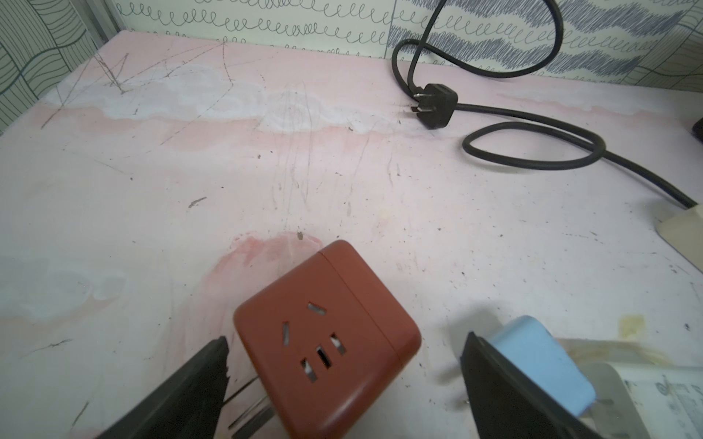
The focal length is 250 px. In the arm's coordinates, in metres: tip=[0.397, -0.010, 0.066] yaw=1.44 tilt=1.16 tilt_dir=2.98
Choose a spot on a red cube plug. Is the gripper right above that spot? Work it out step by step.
Red cube plug: pixel (327, 341)
Going straight down, the gripper lands at: (346, 352)
Gap right in the image ~ -0.007 m
Gap up in the image ~ 0.001 m
Image right, in the arm's axes = (cos(yaw), sin(yaw)) = (cos(1.44), sin(1.44)) = (0.130, 0.991)
Image up, in the arm's axes = (-sin(yaw), cos(yaw)) = (-0.991, 0.130)
Move = gap right * image right + gap up * image up = -0.007 * (0.130, 0.991) + 0.001 * (-0.991, 0.130) = (-0.002, -0.007) m
Goal = tip + move = (0.397, -0.010) + (-0.002, -0.007) = (0.395, -0.017) m
Distance to move = sqrt((-0.002)**2 + (-0.007)**2) = 0.007 m
Lined up (within 0.02 m)? 0.007 < 0.02, so yes
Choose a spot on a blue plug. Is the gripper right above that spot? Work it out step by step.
Blue plug: pixel (539, 364)
Going straight down, the gripper lands at: (346, 352)
Gap right in the image ~ 0.099 m
Gap up in the image ~ 0.002 m
Image right, in the arm's axes = (cos(yaw), sin(yaw)) = (cos(1.44), sin(1.44)) = (0.130, 0.991)
Image up, in the arm's axes = (-sin(yaw), cos(yaw)) = (-0.991, 0.130)
Move = gap right * image right + gap up * image up = 0.099 * (0.130, 0.991) + 0.002 * (-0.991, 0.130) = (0.011, 0.098) m
Goal = tip + move = (0.397, -0.010) + (0.011, 0.098) = (0.408, 0.088) m
Distance to move = sqrt(0.011**2 + 0.098**2) = 0.099 m
Lined up (within 0.02 m)? 0.099 >= 0.02, so no
